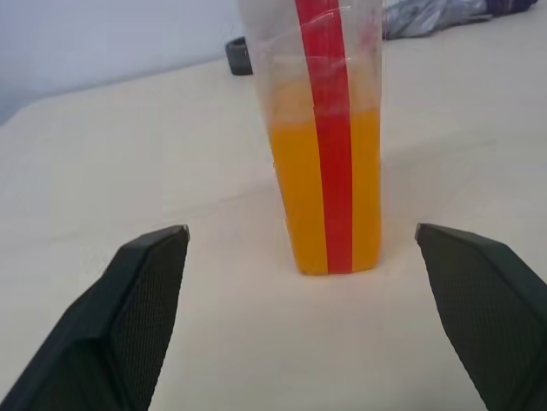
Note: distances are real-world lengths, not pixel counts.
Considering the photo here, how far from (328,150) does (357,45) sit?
0.116ft

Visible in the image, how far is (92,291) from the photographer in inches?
2.52

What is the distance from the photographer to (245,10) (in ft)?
0.380

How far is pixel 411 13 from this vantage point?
434 millimetres

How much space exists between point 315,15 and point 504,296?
3.64 inches

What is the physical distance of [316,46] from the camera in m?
0.110

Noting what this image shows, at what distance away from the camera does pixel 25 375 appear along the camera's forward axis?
5.3cm

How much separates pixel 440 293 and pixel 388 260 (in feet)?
0.265

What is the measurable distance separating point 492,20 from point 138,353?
1.857 feet

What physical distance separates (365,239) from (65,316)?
0.384 ft

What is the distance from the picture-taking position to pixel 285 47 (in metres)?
0.114

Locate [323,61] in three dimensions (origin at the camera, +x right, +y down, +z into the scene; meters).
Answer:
(0.016, -0.047, 0.112)

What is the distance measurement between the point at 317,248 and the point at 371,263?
0.027 meters

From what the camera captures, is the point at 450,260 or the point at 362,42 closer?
the point at 450,260

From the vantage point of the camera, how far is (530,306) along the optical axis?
60mm

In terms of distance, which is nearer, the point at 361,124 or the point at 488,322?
the point at 488,322

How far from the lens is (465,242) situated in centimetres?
7.9

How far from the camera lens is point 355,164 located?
128 millimetres

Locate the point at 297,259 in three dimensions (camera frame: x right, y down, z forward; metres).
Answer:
(0.011, 0.025, 0.161)

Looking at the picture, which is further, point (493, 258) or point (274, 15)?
point (274, 15)

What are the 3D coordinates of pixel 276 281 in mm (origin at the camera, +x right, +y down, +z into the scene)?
(2, 38, 171)
